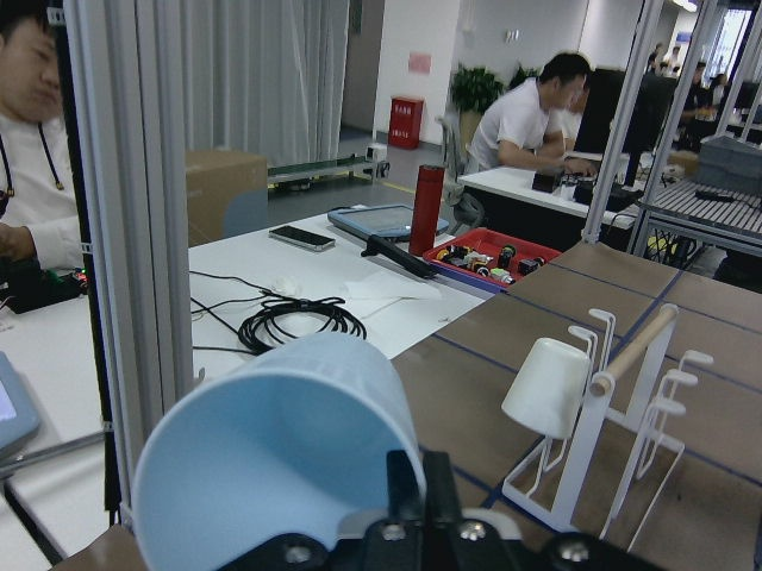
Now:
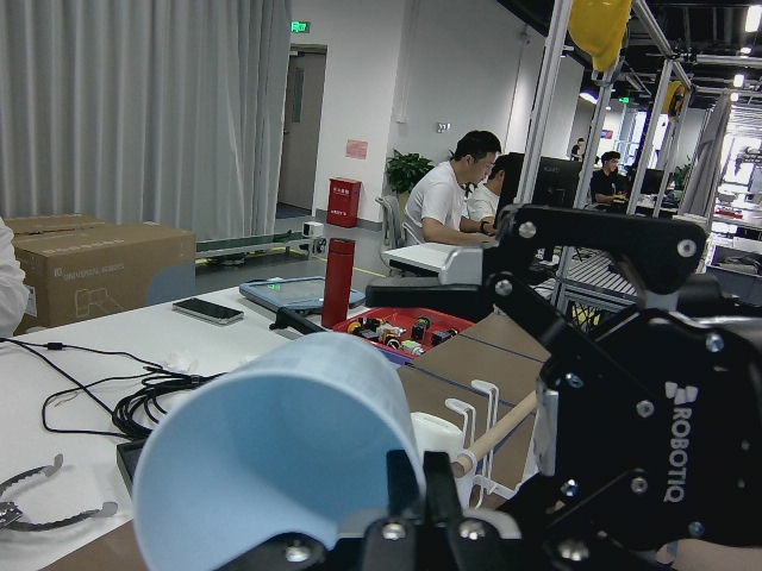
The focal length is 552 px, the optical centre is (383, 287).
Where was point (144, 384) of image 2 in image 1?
[263, 306]
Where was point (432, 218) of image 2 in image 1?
[509, 141]
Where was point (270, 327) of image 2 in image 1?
[362, 254]
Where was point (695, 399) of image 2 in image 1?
moved
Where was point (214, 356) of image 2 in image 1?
[316, 281]
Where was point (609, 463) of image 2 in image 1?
moved
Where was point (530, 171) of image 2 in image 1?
[629, 95]
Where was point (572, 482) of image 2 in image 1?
out of view
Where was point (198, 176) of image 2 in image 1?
[264, 99]
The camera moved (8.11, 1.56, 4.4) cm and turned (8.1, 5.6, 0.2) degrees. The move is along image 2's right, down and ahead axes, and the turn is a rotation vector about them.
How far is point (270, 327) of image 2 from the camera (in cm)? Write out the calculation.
In image 1: (362, 254)
Lens distortion: small
With the camera's turn undone = (362, 254) rotated by (-8.1, -5.6, -0.2) degrees = (307, 332)
Disparity in x = 307 - 270 = 37 px
Pixels from centre = 307 - 383 = -76 px
Depth = (focal length * move right - pixels from centre * move ahead) / disparity = (552 * 8.11 - (-76) * 4.4) / 37 = (4476.72 - (-334.4)) / 37 = 4811.12 / 37 = 130.0 cm
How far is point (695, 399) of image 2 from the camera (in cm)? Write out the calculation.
In image 1: it moved, so can't triangulate
Estimated depth ~ 17.2 cm
